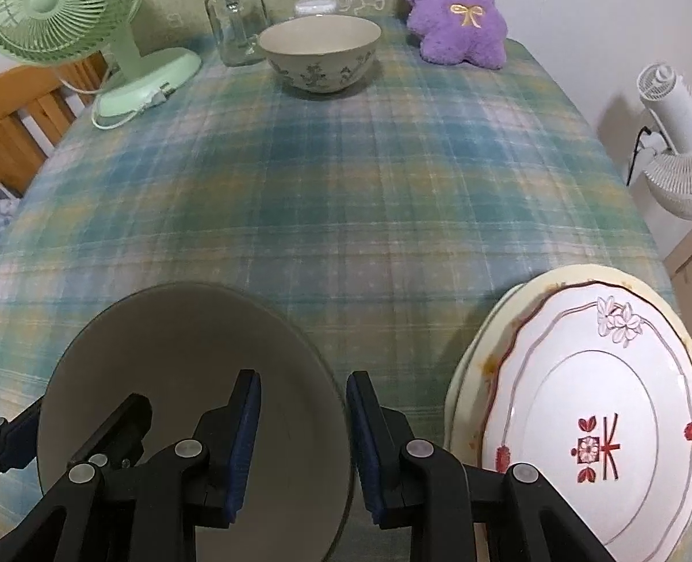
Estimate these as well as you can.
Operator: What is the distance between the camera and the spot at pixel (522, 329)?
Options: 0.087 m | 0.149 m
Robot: 0.149 m
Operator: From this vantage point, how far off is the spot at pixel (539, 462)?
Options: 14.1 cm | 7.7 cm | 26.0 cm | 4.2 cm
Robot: 14.1 cm
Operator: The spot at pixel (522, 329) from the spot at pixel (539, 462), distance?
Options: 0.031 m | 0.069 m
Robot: 0.069 m
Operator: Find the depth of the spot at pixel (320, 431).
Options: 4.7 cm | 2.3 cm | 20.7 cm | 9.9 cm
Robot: 9.9 cm
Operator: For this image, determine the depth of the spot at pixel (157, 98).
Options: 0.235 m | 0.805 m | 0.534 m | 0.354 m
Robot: 0.354 m
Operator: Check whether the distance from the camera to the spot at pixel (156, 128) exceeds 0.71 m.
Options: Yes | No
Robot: No
